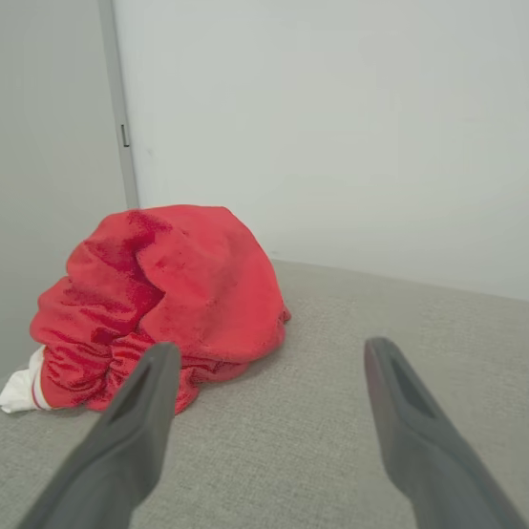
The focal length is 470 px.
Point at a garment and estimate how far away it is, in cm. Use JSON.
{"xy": [171, 275], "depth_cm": 32.4}
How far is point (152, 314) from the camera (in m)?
0.312
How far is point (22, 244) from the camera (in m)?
0.664
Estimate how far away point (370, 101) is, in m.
0.644
